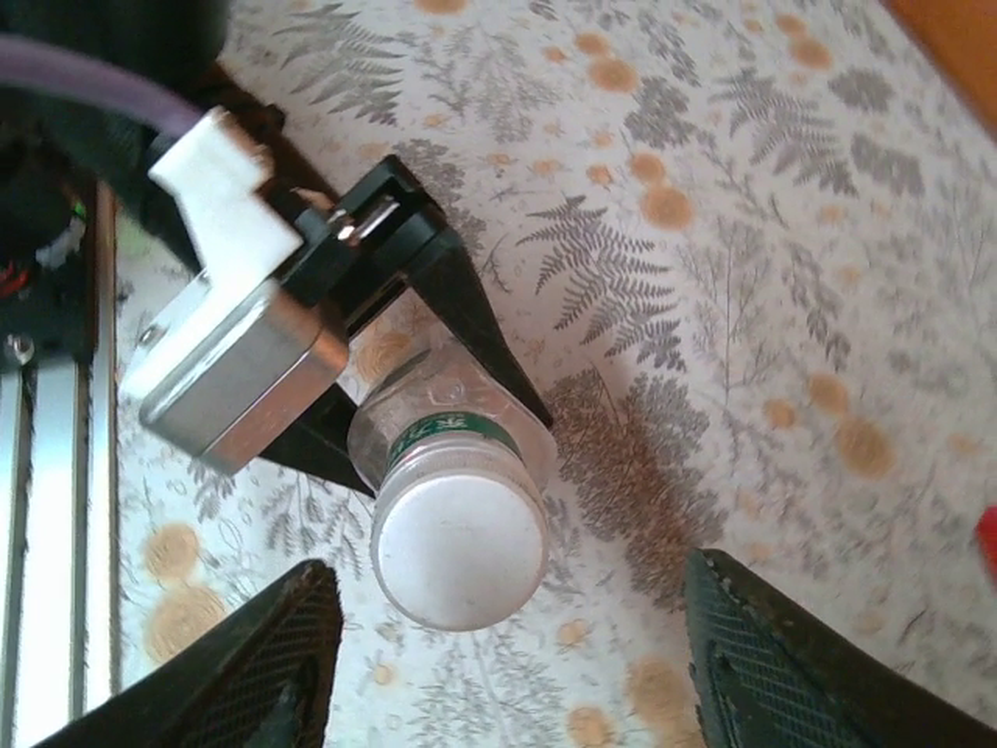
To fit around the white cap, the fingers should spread 3.7 centimeters.
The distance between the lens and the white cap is 12.8 centimeters.
